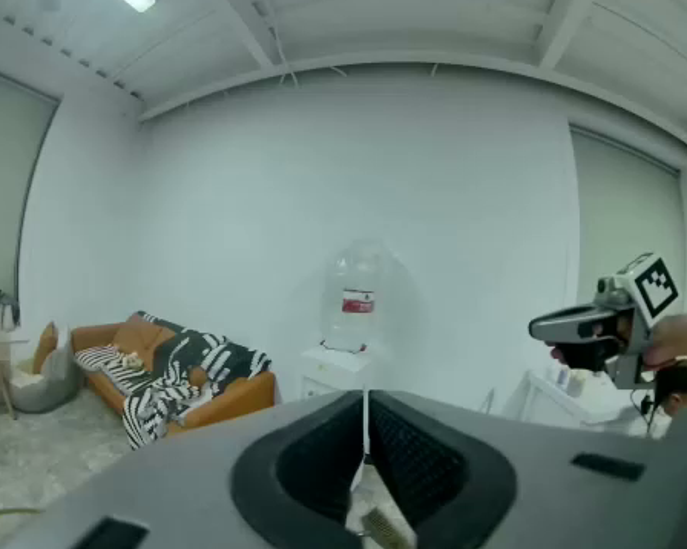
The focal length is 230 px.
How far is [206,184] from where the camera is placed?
1.712m

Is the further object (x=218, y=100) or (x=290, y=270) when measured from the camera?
(x=218, y=100)

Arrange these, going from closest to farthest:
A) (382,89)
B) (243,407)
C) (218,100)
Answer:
(243,407)
(382,89)
(218,100)

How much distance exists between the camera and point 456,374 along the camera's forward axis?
1.170m

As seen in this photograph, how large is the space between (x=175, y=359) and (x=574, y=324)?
1724 mm

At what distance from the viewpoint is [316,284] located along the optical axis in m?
1.410

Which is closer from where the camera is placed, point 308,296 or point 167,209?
point 308,296

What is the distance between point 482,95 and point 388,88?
62.8 centimetres

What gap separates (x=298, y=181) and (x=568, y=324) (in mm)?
1540

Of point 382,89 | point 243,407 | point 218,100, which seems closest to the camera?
point 243,407

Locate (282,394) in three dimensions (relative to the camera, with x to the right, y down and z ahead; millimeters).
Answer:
(-424, 822, 1475)

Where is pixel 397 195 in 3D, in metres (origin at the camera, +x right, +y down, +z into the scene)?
(0.312, -0.462, 1.280)

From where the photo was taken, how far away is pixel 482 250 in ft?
3.753

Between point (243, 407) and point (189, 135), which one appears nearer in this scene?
point (243, 407)

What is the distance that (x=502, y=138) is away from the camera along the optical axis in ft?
3.607

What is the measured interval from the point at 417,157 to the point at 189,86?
89.45 inches

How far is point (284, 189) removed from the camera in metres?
1.491

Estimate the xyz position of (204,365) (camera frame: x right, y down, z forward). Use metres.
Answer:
(-0.861, 0.558, 1.282)

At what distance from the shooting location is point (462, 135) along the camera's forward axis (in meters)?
1.171

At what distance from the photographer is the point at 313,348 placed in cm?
109.9

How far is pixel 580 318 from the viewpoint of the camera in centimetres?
18.4

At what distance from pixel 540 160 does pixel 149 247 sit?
3223 millimetres

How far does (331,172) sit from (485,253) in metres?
1.042
